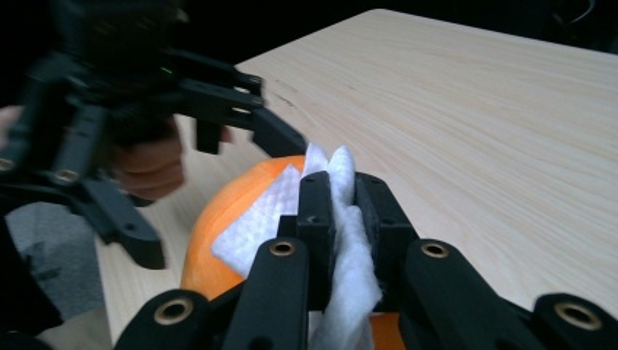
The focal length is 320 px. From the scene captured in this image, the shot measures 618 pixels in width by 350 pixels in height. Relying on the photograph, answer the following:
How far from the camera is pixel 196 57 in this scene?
20.6 centimetres

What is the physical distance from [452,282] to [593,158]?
1.019 feet

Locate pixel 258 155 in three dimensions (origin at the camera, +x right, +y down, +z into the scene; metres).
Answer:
(-0.056, -0.023, 0.358)

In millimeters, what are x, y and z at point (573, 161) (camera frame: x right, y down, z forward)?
(232, -13, 274)

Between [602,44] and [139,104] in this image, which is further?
[602,44]

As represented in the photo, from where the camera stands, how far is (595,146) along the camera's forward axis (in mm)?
282

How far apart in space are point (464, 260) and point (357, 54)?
0.492 m

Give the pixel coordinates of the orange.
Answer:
(207,219)

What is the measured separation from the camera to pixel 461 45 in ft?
1.540

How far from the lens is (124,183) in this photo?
7.91 inches

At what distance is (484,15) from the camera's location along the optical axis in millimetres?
1443

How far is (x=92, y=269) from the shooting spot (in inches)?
45.57

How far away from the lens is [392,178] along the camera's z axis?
11.61 inches

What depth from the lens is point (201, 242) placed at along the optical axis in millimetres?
112

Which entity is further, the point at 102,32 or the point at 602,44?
the point at 602,44

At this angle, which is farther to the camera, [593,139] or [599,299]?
[593,139]

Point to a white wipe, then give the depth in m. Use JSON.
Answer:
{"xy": [255, 222], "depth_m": 0.104}

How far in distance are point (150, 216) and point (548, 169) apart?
1.208 ft

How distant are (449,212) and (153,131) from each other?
8.91 inches
